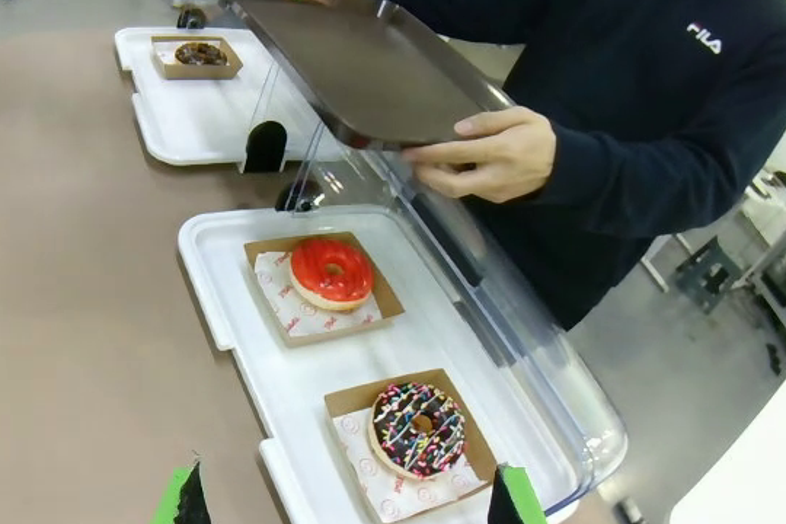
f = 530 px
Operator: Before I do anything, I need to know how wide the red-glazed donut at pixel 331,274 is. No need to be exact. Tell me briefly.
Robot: Best guess: 4 inches.
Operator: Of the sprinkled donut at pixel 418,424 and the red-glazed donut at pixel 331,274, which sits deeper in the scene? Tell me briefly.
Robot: It would be the red-glazed donut.
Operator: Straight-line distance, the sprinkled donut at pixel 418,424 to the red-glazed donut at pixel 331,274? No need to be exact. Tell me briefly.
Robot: Approximately 8 inches.
